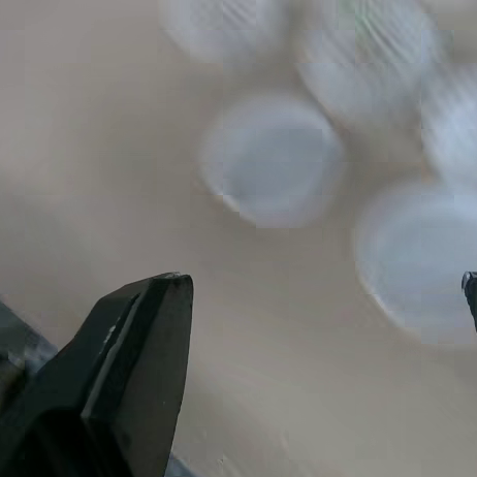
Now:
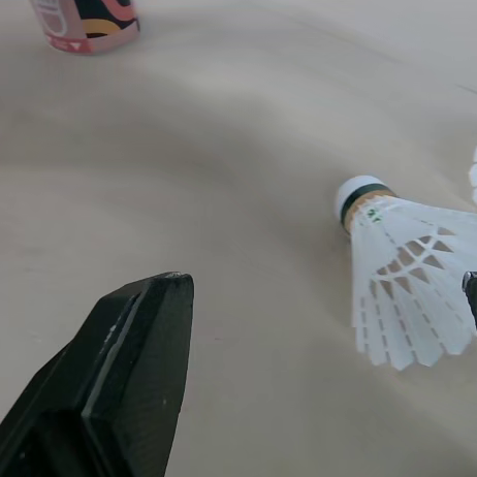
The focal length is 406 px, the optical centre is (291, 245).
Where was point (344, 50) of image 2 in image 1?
out of view
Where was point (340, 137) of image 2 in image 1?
out of view
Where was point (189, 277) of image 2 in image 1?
on the gripper
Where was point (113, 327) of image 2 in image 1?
on the gripper
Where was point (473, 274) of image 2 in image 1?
on the gripper
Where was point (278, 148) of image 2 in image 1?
out of view
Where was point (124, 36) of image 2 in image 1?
out of view
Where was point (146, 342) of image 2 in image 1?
on the gripper
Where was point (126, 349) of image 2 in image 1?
on the gripper
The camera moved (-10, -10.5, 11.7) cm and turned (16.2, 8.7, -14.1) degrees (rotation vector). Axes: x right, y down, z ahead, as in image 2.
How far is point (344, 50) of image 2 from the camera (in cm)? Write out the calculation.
Match in image 1: out of view, so can't triangulate
Estimated depth ≈ 30.3 cm
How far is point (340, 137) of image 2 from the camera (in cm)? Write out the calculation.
Match in image 1: out of view, so can't triangulate
Estimated depth ≈ 22.7 cm
